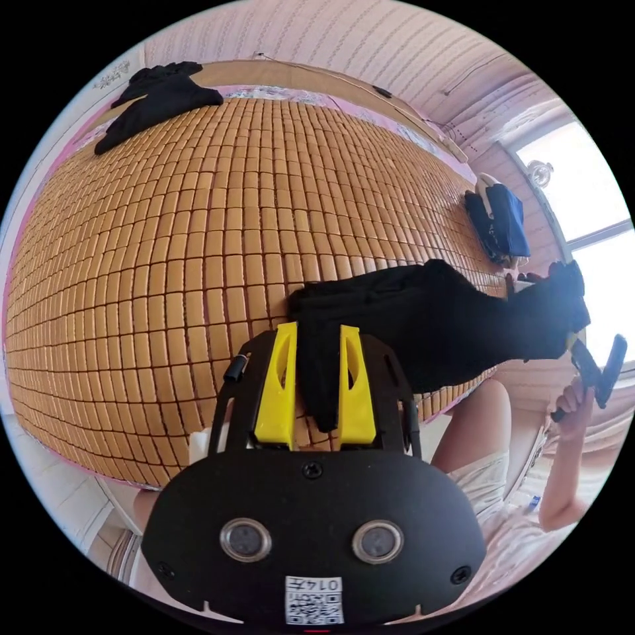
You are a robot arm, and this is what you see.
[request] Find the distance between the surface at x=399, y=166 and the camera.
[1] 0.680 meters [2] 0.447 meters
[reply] [2] 0.447 meters
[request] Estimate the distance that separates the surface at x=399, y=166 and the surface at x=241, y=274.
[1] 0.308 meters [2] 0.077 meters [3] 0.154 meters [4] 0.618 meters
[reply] [4] 0.618 meters
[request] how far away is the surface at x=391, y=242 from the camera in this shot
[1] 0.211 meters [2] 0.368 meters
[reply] [2] 0.368 meters
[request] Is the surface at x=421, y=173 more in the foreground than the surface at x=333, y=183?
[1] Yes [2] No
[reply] [2] No
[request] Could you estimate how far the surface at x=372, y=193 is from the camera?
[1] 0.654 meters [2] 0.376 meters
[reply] [2] 0.376 meters
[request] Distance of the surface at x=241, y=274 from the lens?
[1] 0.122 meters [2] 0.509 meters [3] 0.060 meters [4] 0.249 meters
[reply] [4] 0.249 meters
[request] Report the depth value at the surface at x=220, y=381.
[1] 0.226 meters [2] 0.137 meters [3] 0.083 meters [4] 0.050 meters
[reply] [1] 0.226 meters
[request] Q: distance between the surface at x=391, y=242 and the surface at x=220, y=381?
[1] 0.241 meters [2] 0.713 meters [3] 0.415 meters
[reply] [3] 0.415 meters
